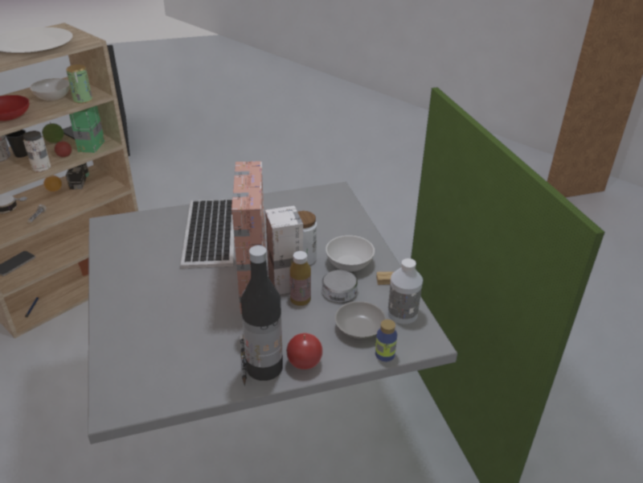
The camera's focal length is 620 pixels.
The camera sees the can near (339, 286) at a depth of 1.44 meters.
A straight line from the spot at (305, 340) to the spot at (78, 403) would be 1.27 meters long.
Measured in 3D, the distance from the box near (247, 217) to the keyboard near (209, 235) is 0.41 meters.
From the camera's viewpoint, the farther of the box near (247, 217) and the keyboard near (209, 235) is the keyboard.
Relative to the camera, the spot at (78, 403) sits at a depth of 2.16 meters.
